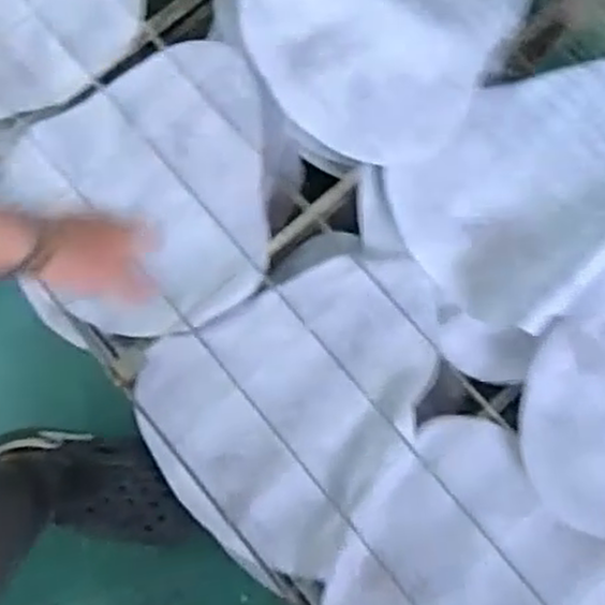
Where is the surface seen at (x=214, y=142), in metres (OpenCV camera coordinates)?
(-0.102, -0.189, 0.957)

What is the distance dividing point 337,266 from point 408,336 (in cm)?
11.2

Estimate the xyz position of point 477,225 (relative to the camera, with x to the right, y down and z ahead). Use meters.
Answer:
(0.196, -0.086, 0.887)

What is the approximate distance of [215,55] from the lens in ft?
3.222

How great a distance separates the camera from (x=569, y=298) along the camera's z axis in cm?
85.5

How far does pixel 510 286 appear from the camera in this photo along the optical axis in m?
0.867

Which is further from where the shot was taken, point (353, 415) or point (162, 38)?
point (162, 38)

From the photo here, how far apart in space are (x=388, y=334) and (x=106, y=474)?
41.5 centimetres

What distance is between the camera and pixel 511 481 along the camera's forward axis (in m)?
0.864

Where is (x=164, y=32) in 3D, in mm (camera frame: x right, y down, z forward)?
(-166, -328, 984)

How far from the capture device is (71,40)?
982mm

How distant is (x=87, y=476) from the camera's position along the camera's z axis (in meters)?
1.071

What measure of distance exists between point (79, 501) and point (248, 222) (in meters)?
0.407

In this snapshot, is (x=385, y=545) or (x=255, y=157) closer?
(x=385, y=545)

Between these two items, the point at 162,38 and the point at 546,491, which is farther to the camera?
the point at 162,38

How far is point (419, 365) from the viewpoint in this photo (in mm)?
902

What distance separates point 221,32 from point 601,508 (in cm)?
72.9

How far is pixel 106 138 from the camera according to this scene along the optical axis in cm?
97.0

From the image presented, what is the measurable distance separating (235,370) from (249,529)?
16.6cm

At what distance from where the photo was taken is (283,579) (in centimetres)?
88.7

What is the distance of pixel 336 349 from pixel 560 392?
25.2cm
